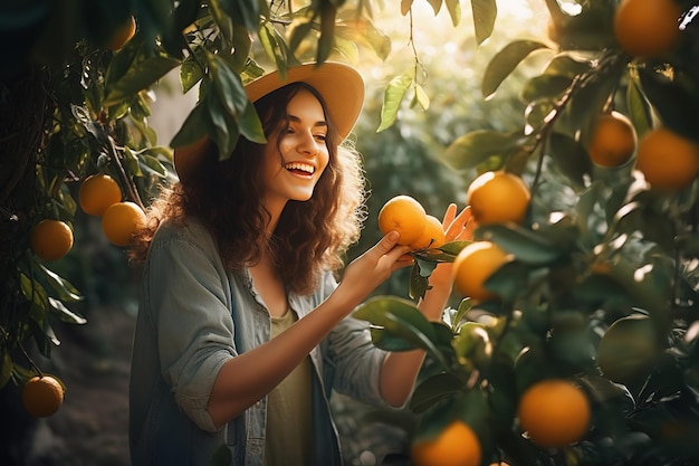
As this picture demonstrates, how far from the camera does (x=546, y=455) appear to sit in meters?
1.05

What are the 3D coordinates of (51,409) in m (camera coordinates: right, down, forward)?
(-0.56, 0.33, 1.49)

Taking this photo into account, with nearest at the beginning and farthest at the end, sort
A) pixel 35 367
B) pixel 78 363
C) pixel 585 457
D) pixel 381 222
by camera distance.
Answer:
pixel 585 457, pixel 381 222, pixel 35 367, pixel 78 363

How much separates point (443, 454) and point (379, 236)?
2184mm

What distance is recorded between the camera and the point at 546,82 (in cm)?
83

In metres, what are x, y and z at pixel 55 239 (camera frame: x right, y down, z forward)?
(-0.53, 0.01, 1.44)

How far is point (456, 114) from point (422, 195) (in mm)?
517

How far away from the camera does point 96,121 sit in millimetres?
1548

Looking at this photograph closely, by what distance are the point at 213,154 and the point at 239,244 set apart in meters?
0.21

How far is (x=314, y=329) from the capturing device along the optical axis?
127 cm

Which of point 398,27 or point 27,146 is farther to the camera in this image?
point 398,27

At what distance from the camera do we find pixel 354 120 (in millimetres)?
1708

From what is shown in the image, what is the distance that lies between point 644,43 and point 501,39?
3.01 meters

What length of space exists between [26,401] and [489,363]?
1056mm

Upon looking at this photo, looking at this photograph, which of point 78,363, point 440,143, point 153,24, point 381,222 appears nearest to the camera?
point 153,24

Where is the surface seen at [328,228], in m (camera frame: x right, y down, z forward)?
(-0.05, -0.01, 1.79)

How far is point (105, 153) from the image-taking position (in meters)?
1.53

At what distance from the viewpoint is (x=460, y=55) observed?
12.6 feet

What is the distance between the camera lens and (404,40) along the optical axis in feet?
10.4

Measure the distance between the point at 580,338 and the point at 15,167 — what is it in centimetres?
107

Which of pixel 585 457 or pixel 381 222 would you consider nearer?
pixel 585 457

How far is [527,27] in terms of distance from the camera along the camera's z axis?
145 inches

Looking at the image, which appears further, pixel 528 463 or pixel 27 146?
pixel 27 146
